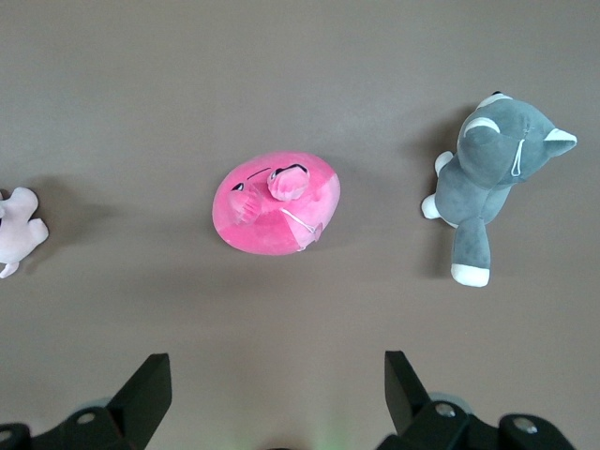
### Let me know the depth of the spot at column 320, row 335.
The camera is 65 centimetres from the spot at column 320, row 335.

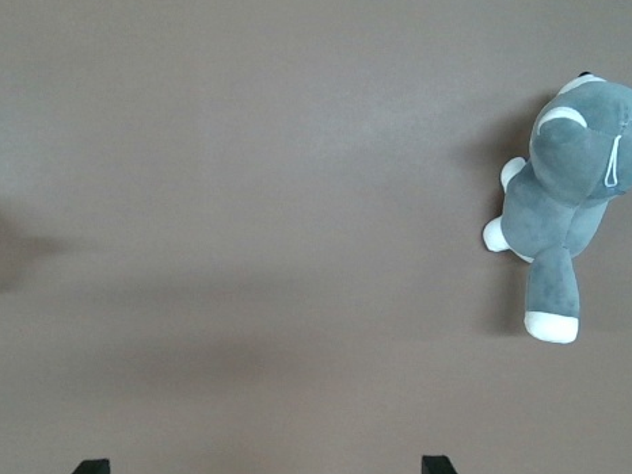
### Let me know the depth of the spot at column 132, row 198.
The camera is 63 centimetres from the spot at column 132, row 198.

